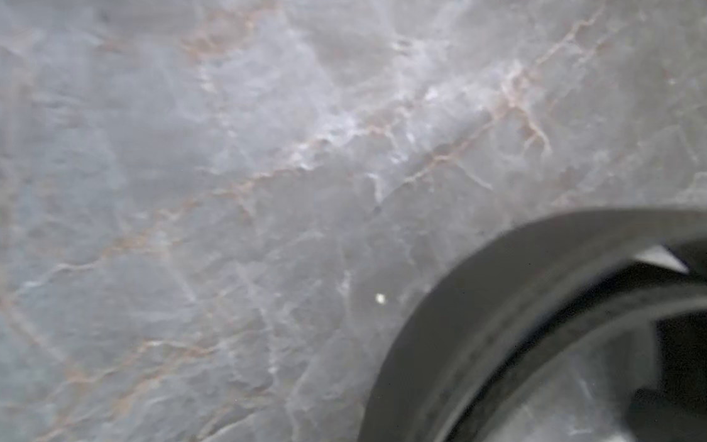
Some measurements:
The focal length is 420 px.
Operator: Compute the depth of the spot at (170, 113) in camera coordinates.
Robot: 8.7 cm
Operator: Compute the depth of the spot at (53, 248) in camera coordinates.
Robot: 7.9 cm
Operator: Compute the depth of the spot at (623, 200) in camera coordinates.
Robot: 11.9 cm
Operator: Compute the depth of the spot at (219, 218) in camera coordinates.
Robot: 8.8 cm
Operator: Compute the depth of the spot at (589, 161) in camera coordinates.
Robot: 11.6 cm
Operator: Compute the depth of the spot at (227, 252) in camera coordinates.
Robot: 8.8 cm
